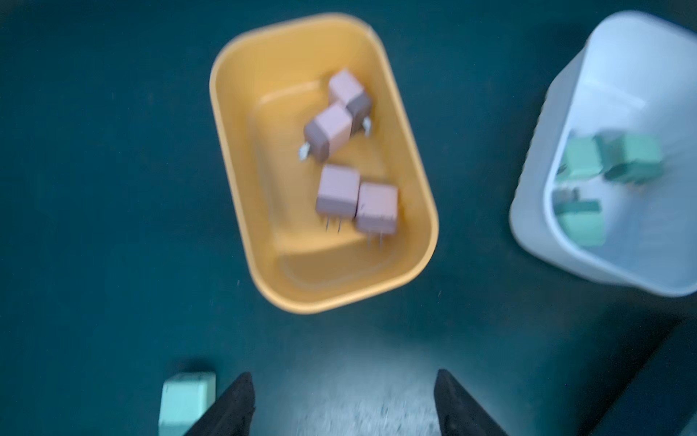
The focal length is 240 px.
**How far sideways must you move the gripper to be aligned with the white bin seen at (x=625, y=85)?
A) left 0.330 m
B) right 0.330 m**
B

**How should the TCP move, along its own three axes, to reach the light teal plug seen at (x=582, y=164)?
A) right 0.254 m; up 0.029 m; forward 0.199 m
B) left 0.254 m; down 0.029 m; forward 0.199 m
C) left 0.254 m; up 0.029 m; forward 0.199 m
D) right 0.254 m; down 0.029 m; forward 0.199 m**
A

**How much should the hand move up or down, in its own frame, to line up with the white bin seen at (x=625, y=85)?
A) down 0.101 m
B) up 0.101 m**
B

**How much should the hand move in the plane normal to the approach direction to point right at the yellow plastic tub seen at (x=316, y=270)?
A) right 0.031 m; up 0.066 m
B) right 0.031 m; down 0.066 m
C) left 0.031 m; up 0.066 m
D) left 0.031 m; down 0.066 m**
D

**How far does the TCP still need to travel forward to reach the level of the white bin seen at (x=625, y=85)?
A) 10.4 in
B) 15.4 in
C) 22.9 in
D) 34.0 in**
A

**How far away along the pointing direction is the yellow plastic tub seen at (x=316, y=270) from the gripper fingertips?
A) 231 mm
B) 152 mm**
B

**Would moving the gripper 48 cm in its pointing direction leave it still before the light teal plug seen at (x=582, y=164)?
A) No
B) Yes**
A

